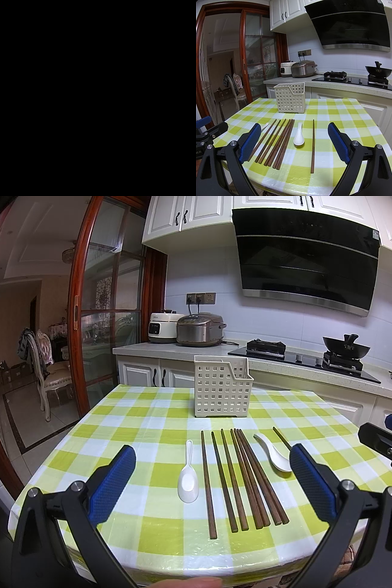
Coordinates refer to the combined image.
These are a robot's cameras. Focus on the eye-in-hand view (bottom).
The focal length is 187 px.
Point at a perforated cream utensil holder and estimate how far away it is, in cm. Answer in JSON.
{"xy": [221, 391], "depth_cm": 45.7}
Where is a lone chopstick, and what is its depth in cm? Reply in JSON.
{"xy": [281, 437], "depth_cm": 39.9}
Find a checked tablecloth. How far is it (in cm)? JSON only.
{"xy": [141, 425], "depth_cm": 42.1}
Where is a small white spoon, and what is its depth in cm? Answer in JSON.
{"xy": [188, 478], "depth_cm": 27.0}
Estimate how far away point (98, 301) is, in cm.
100.5
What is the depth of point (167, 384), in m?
1.02
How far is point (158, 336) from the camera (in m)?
1.22
